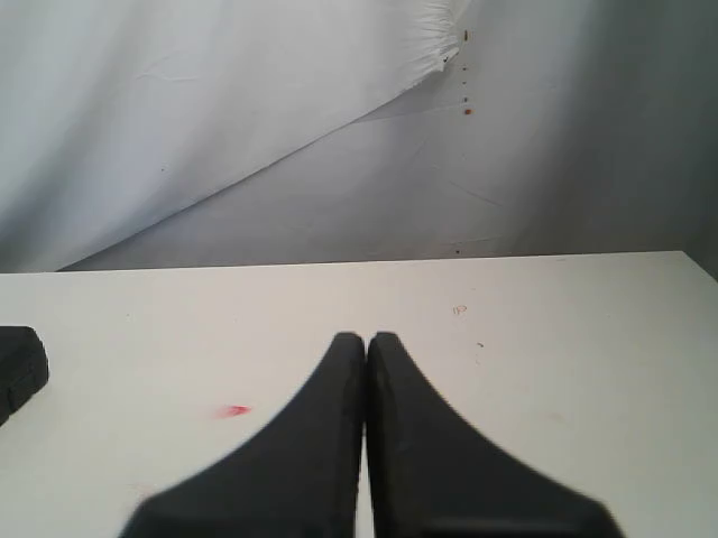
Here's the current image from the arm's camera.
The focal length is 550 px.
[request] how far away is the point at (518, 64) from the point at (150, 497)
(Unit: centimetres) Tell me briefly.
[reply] Going straight from the point at (150, 497) to the point at (518, 64) covers 74.6 cm.
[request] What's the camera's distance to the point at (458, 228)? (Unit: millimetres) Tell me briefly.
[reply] The estimated depth of the point at (458, 228) from the camera is 966 mm.
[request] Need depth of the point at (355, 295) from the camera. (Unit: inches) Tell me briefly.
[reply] The range from the camera to the point at (355, 295) is 24.7 in.
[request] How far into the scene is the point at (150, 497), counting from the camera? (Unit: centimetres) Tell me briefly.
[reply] The point at (150, 497) has a depth from the camera of 38.2 cm.
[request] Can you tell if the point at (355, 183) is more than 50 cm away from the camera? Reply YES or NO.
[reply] YES
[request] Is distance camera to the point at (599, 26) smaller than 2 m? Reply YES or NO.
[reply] YES
